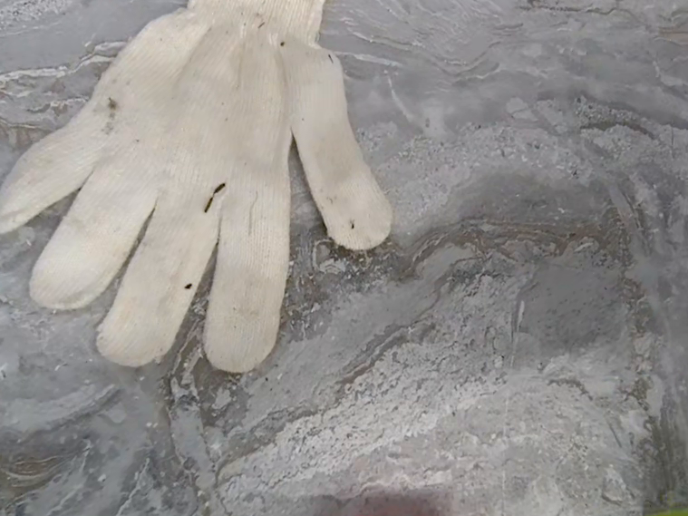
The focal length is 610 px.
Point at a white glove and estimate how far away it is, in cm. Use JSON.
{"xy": [173, 149], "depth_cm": 27.0}
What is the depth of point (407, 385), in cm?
25.4
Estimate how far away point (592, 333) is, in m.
0.271
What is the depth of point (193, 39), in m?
0.289
